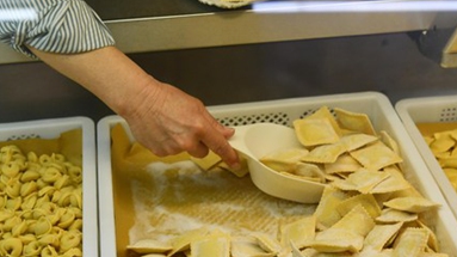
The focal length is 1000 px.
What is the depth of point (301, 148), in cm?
116.9
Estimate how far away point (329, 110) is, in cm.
122.7
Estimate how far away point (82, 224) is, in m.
1.062
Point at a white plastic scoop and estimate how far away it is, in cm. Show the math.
Position in the image: (267, 176)
Opposite edges: (244, 126), (307, 202)
Size in the image = sqrt((307 - 244)**2 + (202 - 126)**2) = 99 px
True size ~ 11.3 cm
Depth = focal length * true size / size in the image = 1000 * 11.3 / 99 = 114.1 cm
